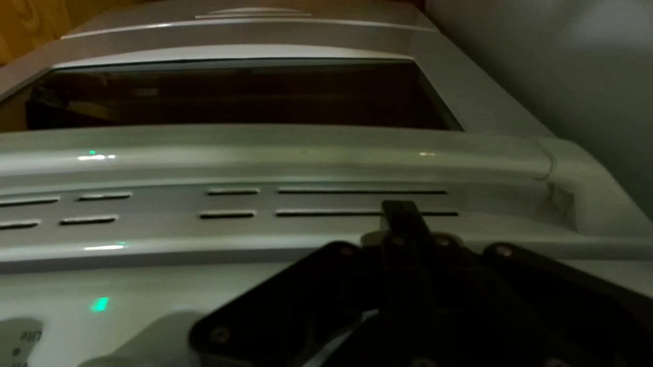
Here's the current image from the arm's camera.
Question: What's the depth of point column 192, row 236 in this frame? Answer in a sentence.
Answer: Point column 192, row 236 sits 194mm from the camera.

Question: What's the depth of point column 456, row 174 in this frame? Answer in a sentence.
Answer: Point column 456, row 174 sits 190mm from the camera.

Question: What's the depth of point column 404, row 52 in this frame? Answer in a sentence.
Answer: Point column 404, row 52 sits 460mm from the camera.

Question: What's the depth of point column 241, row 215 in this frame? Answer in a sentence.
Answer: Point column 241, row 215 sits 210mm from the camera.

